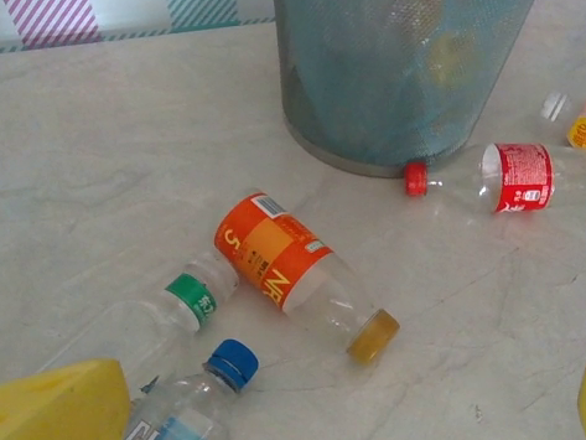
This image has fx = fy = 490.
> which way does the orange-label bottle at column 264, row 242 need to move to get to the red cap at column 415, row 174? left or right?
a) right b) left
a) right
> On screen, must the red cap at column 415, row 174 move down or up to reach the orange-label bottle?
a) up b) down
b) down
